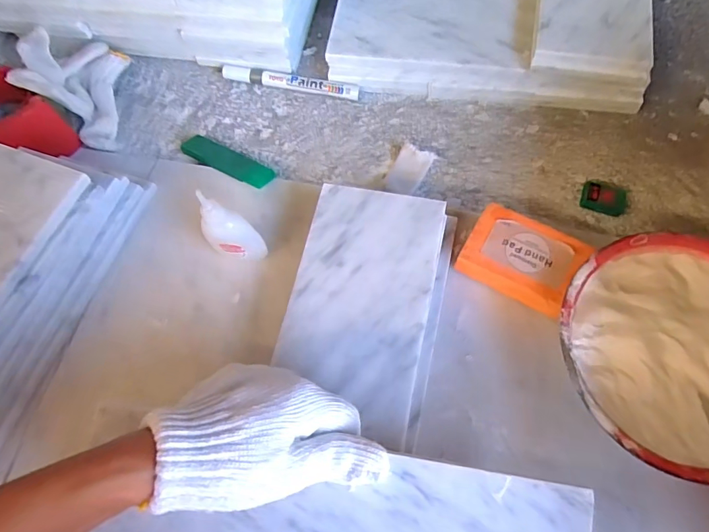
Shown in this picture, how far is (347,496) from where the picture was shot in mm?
282

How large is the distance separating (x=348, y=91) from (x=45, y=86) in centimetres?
27.2

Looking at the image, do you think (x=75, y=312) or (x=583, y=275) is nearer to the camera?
(x=583, y=275)

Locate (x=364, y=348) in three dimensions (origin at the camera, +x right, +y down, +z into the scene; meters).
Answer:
(0.008, 0.059, 0.340)

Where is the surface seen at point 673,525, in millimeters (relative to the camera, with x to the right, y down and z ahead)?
(218, 177, 314)

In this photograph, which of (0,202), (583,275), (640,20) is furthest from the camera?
(640,20)

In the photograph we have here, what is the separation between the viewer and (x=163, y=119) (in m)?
0.503

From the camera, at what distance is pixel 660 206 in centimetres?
41.8

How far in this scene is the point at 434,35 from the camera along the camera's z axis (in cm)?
47.4

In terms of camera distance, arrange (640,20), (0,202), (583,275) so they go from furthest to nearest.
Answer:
(640,20) > (0,202) > (583,275)

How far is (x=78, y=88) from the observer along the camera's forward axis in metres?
0.499

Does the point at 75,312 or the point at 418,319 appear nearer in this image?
the point at 418,319

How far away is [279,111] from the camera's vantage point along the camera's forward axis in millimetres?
497

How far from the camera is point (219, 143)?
48.1 cm

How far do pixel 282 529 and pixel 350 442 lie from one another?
0.068 m

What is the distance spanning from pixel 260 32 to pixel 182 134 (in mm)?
130

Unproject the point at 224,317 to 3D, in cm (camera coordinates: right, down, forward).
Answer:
(-10.7, 4.3, 39.8)

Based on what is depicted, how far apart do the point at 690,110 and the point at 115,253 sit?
1.847 ft

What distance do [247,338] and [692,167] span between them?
0.435 meters

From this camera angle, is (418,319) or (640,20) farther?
(640,20)

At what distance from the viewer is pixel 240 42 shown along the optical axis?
471mm

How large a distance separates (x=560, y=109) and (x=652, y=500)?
13.88 inches

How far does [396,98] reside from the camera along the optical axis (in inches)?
19.44
